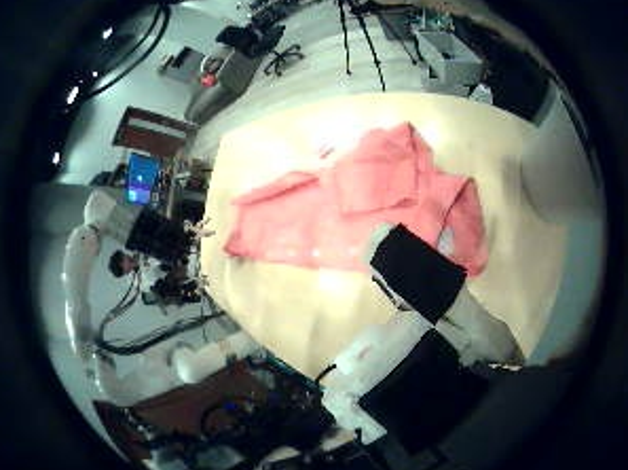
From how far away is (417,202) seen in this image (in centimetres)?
23.0

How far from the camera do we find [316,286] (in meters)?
0.353

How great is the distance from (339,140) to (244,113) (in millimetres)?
2502

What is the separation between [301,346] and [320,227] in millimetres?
318

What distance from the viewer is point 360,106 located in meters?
0.302

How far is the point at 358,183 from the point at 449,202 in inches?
5.93

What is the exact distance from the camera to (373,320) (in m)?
0.283

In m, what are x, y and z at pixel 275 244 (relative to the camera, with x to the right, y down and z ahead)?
(-0.097, 0.024, 0.401)

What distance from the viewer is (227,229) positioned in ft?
1.806

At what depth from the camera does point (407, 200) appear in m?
0.235

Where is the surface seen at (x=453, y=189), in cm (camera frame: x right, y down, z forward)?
(18.5, -6.0, 16.3)

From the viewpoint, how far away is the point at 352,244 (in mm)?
292

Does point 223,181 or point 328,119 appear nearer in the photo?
point 328,119

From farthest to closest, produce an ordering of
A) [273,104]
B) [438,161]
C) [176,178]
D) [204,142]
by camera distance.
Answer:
[204,142] → [273,104] → [176,178] → [438,161]

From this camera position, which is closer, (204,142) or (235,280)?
(235,280)

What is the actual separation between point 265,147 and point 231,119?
263.6cm

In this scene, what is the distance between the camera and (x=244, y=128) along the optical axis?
54.1 centimetres

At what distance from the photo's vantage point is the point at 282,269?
405 millimetres

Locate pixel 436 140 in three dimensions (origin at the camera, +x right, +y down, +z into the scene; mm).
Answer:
(233, -179, 225)

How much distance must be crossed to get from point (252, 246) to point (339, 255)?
265 mm

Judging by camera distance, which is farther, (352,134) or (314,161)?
(314,161)

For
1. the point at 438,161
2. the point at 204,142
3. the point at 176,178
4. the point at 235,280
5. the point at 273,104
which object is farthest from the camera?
the point at 204,142

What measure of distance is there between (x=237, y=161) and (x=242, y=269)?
0.400 meters
